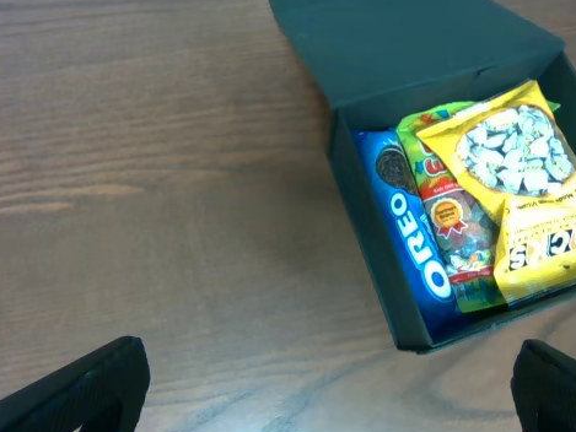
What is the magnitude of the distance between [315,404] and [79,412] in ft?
0.86

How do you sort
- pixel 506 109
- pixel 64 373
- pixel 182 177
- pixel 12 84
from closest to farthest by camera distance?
pixel 64 373 < pixel 506 109 < pixel 182 177 < pixel 12 84

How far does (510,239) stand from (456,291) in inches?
2.40

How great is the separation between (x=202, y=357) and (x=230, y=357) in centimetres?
2.2

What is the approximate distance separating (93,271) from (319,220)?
191 millimetres

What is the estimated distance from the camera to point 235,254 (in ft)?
1.12

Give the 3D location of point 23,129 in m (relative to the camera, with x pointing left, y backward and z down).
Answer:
(0.238, -0.383, -0.078)

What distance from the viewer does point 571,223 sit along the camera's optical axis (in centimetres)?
27.6

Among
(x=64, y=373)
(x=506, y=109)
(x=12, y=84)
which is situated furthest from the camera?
(x=12, y=84)

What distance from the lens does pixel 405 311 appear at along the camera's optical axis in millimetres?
274

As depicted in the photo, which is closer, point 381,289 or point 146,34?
point 381,289

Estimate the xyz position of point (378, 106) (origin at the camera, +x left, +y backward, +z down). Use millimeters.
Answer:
(-71, -306, -86)

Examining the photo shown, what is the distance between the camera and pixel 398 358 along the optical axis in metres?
0.31

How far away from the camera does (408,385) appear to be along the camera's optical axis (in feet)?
1.00

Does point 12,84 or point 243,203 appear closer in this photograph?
point 243,203

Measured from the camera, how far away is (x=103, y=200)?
1.182 ft

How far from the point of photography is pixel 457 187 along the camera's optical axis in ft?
1.03

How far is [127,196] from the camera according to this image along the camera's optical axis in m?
0.36

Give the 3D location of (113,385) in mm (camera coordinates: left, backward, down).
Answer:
(36, -85, 35)

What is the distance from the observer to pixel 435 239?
31.7 centimetres

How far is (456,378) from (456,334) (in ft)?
0.27

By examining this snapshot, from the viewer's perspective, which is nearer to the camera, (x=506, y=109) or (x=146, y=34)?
(x=506, y=109)

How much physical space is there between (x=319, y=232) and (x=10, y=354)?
0.26 meters
